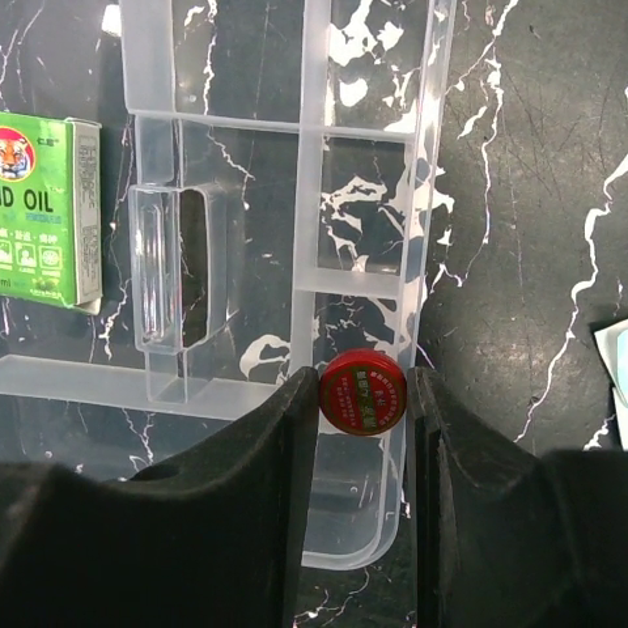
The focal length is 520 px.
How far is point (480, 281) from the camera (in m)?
0.174
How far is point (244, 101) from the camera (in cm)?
16.2
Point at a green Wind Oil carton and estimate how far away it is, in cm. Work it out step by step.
Position in the image: (34, 164)
Endpoints: (37, 118), (37, 301)
Size in pixels = 301 - 118 = 183 px
Real size: about 5.5 cm
Distance from the camera = focal length * real size / size in pixels = 520 * 5.5 / 183 = 15.6 cm
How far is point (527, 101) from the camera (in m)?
0.158
